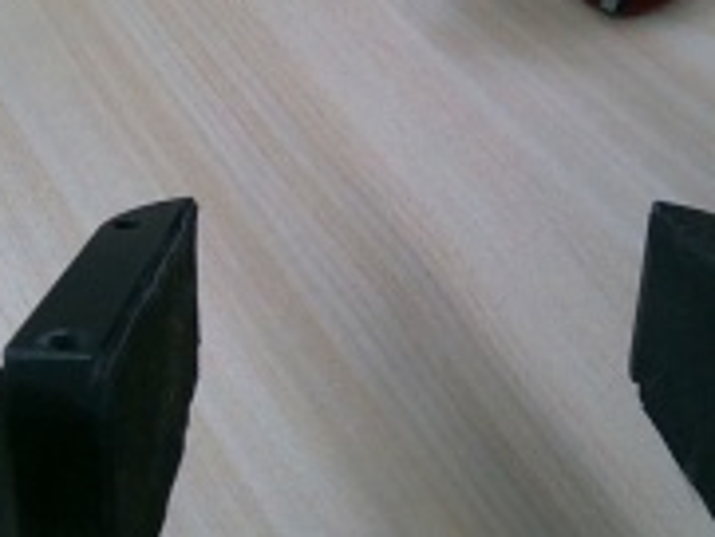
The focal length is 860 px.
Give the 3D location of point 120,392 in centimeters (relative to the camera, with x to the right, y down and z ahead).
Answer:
(-2.0, 1.0, 7.2)

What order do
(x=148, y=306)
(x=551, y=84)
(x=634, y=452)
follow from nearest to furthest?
(x=148, y=306) < (x=634, y=452) < (x=551, y=84)

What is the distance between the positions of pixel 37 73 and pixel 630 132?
0.131 meters

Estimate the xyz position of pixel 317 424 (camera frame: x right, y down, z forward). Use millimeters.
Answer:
(-8, 29, 163)

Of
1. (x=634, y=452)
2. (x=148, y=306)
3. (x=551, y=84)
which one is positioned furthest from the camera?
(x=551, y=84)

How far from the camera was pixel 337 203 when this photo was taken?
175 millimetres

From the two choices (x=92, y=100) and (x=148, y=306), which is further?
(x=92, y=100)

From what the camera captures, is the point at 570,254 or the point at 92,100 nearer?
the point at 570,254

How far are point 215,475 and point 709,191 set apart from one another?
10.9 cm

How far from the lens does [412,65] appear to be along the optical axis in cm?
18.2

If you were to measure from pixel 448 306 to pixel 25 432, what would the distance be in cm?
10.6

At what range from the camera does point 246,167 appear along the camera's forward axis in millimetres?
180

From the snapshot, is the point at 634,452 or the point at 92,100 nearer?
the point at 634,452

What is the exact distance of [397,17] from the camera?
0.186 m

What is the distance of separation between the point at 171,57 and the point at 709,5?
0.117 meters

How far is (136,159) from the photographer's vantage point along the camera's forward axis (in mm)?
183

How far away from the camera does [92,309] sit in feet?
0.250

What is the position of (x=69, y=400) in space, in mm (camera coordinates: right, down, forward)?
(-23, 10, 69)

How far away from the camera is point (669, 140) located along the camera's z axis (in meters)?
0.171

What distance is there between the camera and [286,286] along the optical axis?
17.1 centimetres

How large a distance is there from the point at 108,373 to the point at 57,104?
137 mm

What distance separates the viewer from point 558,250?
0.548 feet

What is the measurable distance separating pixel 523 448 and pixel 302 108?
82 mm
